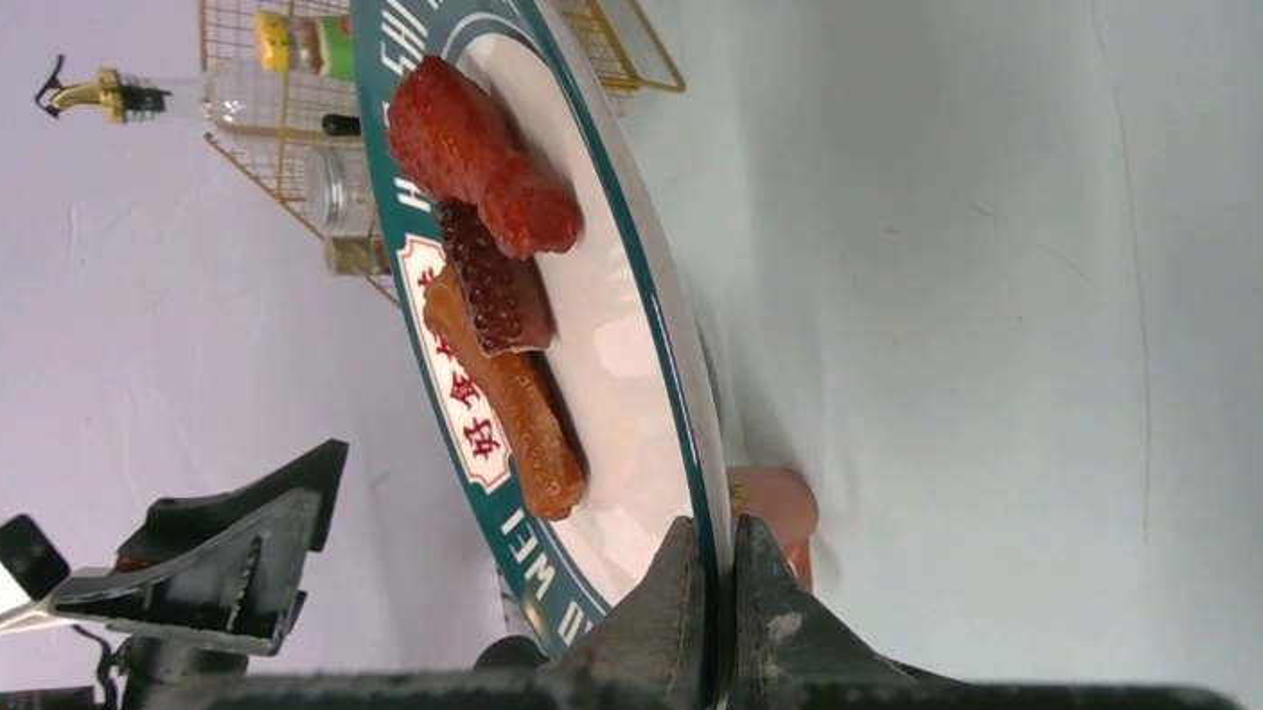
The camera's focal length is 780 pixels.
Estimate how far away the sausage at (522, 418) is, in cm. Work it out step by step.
True size: about 7.5 cm
Opposite edges: (441, 271), (572, 509)
Size in pixels = sqrt((572 - 441)^2 + (509 - 271)^2) = 272 px
Depth = focal length * true size / size in pixels = 780 * 7.5 / 272 = 21.5 cm
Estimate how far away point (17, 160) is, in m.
0.65
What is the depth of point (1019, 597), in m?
0.38
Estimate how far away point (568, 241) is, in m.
0.16
